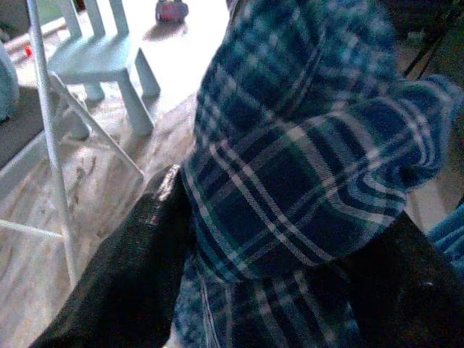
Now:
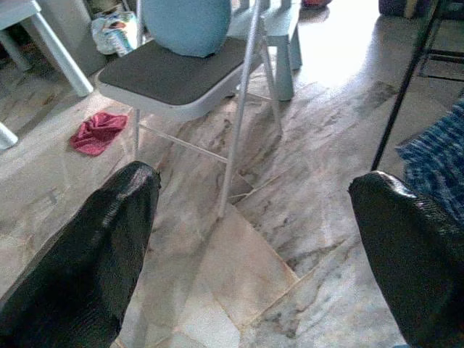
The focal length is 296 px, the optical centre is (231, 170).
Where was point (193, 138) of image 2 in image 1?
[39, 200]
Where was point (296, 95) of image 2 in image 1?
[157, 126]
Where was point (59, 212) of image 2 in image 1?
out of view
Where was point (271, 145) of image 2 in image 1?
[132, 192]
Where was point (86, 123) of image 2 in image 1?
out of view
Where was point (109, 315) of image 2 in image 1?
on the gripper
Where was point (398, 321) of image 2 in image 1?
on the gripper
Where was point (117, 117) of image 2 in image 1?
out of view
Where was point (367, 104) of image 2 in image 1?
hidden
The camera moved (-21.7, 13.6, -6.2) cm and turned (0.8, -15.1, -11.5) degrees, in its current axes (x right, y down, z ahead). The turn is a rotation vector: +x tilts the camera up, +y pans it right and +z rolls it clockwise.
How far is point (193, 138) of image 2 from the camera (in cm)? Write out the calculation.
In image 1: (39, 200)
Lens distortion: small
With the camera's turn undone = (39, 200) rotated by (-0.8, 15.1, 11.5) degrees = (133, 173)
Shift in x = 133 − 193 = -60 px
Pixels from centre = 133 − 231 = -98 px
Depth = (focal length × move right − pixels from centre × move ahead) / shift = (296 × (-21.7) − (-98) × (-6.2)) / (-60) = (-6423.2 − 607.6) / (-60) = -7030.8 / (-60) = 117.2 cm
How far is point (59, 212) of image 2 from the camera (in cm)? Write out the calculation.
In image 1: out of view, so can't triangulate
Estimated depth ≈ 102.4 cm
